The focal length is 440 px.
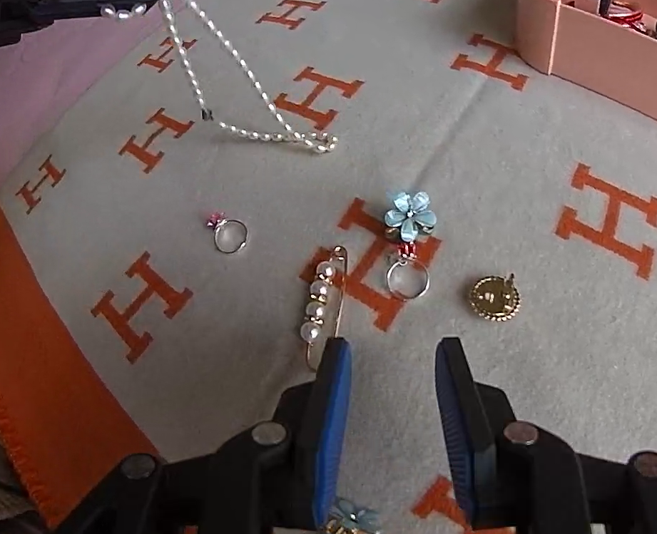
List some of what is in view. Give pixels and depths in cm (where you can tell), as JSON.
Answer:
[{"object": "pearl necklace", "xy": [241, 88]}, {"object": "pink-stone ring", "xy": [230, 234]}, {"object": "pink box", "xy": [639, 80], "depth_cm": 16.7}, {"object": "pearl pin", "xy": [322, 294], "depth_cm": 17.4}, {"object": "H-pattern blanket", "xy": [604, 316], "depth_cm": 14.1}, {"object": "blue flower ring", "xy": [411, 219]}]

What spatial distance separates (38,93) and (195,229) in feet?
2.500

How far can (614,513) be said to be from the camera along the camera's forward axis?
59 millimetres

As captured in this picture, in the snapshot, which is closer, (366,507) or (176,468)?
(176,468)

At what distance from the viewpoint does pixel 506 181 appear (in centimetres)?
18.1

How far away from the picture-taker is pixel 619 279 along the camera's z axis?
146 mm

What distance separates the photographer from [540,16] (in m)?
0.182

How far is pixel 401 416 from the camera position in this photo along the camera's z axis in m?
0.146

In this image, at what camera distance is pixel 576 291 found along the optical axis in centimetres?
14.9

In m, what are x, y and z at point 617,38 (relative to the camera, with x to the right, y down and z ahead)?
(0.140, -0.113, 0.159)

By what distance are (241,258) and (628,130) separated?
20.4cm

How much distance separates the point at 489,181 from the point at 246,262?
0.377ft

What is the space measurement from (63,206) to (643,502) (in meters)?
0.319

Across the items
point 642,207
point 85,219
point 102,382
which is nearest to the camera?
point 642,207

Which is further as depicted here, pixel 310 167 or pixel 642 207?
pixel 310 167

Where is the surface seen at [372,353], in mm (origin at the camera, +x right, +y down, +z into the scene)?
(16, 32, 160)

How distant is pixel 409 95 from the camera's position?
0.222 metres

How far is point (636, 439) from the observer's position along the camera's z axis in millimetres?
117
